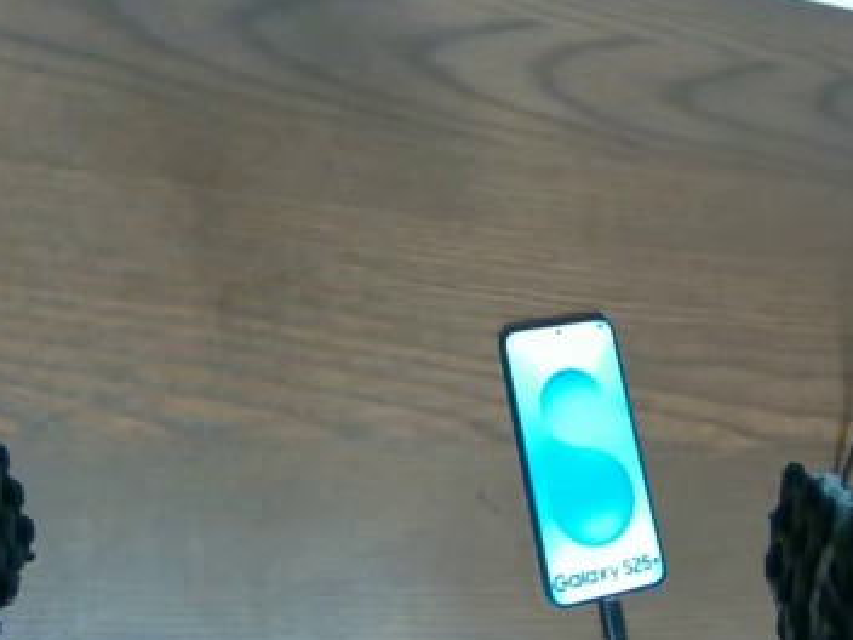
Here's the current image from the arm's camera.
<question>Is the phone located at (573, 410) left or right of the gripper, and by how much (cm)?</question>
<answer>Right: 10.1 centimetres.</answer>
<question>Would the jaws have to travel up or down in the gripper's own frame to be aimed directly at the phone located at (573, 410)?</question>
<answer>Down.</answer>
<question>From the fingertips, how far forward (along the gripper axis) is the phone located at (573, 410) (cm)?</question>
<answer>30.7 centimetres.</answer>
